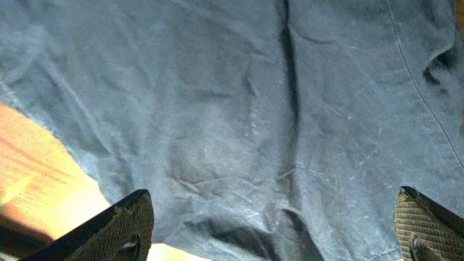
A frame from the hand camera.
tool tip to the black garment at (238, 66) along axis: 5.2 inches.
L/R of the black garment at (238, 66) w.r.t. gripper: Left.
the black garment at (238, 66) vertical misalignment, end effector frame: 0.2 inches up.
